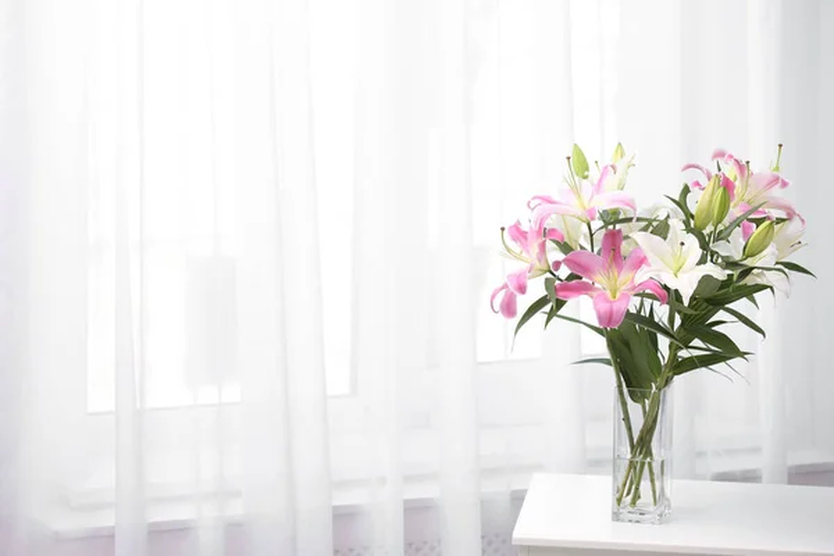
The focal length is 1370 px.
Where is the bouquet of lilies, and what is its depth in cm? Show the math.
Pixel: (655, 267)
Edges: (491, 303), (802, 234)
Span in the image = √((802 − 491)² + (303 − 234)²) = 319 px
Actual span ≈ 53.6 cm
Distance from the camera = focal length × actual span / span in the image = 1370 × 53.6 / 319 = 230.2 cm
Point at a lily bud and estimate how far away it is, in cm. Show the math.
Pixel: (708, 203)
Edges: (698, 228), (717, 174)
Span in the image = √((717 − 698)² + (228 − 174)²) = 57 px
Actual span ≈ 9.5 cm
Distance from the camera = focal length × actual span / span in the image = 1370 × 9.5 / 57 = 228.3 cm
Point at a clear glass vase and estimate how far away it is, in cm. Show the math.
Pixel: (642, 455)
Edges: (641, 521), (644, 389)
Span in the image = √((644 − 641)² + (521 − 389)²) = 132 px
Actual span ≈ 22.9 cm
Distance from the camera = focal length × actual span / span in the image = 1370 × 22.9 / 132 = 237.7 cm
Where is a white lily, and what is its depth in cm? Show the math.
Pixel: (676, 260)
Edges: (635, 232), (723, 278)
Span in the image = √((723 − 635)² + (278 − 232)²) = 99 px
Actual span ≈ 15.9 cm
Distance from the camera = focal length × actual span / span in the image = 1370 × 15.9 / 99 = 220.0 cm
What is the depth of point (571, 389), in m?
2.85
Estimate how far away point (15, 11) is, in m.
2.70
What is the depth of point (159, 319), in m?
2.79
